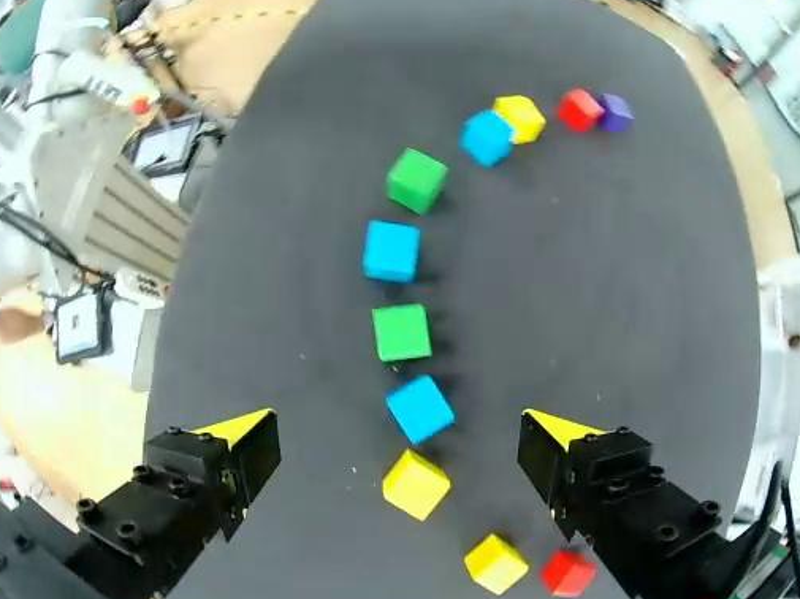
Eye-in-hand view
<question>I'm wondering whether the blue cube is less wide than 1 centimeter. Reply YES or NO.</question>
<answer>NO</answer>
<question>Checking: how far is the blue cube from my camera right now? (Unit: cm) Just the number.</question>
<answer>18.6</answer>
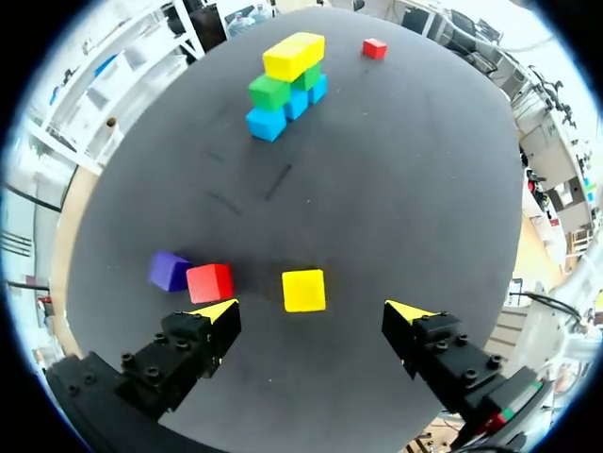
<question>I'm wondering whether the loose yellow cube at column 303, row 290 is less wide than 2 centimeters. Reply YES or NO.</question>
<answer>NO</answer>
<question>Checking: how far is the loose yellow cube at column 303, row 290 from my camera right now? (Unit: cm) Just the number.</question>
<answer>14.0</answer>
